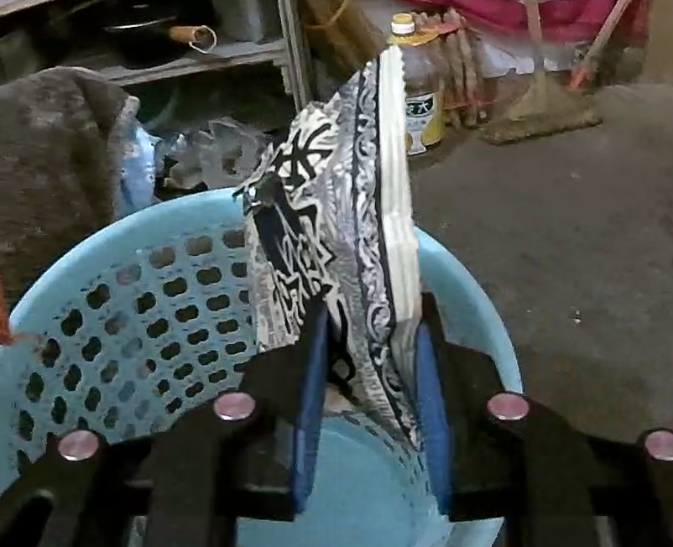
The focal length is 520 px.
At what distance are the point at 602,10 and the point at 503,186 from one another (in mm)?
618

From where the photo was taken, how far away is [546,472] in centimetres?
6.6

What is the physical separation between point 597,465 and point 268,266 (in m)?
0.099

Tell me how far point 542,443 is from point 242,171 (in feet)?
3.343

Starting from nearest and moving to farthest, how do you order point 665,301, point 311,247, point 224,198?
point 311,247 → point 224,198 → point 665,301

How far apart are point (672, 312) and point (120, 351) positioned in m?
0.865

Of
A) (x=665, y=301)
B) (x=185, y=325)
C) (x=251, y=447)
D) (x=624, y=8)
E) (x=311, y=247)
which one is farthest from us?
(x=624, y=8)

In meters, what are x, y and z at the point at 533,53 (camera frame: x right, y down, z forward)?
(0.484, -0.527, 1.117)

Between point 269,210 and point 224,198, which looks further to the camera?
point 224,198

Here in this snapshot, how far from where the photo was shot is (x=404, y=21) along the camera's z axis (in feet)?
3.087

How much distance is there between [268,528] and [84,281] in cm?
21.9

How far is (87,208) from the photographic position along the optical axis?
0.377 m

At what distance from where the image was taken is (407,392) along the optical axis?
110 millimetres

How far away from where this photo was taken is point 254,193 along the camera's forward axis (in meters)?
0.142

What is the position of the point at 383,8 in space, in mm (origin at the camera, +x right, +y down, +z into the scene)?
(109, -625, 1110)

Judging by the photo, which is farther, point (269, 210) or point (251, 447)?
point (269, 210)

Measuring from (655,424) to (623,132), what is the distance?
0.799 metres

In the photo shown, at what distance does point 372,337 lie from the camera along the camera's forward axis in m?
0.112

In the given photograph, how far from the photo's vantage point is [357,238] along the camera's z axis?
111mm

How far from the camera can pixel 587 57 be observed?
1164 mm

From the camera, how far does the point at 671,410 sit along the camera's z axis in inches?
26.16

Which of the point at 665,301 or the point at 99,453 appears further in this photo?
the point at 665,301

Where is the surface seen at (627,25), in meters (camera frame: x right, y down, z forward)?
(0.807, -0.654, 1.141)
